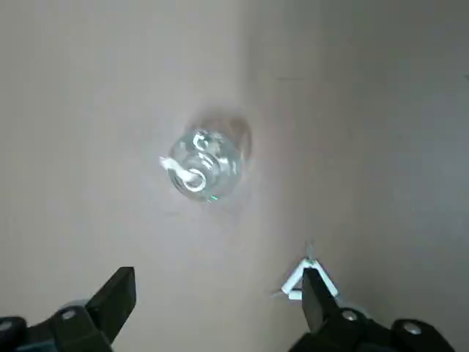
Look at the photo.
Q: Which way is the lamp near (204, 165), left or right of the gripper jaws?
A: left
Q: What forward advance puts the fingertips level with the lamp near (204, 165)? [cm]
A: 13.1
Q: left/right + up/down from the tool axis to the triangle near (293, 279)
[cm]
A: right by 8.2 / down by 11.1
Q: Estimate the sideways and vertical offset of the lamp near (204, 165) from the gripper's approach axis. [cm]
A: left by 2.5 / up by 4.9
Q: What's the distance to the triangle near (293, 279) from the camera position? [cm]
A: 38.2
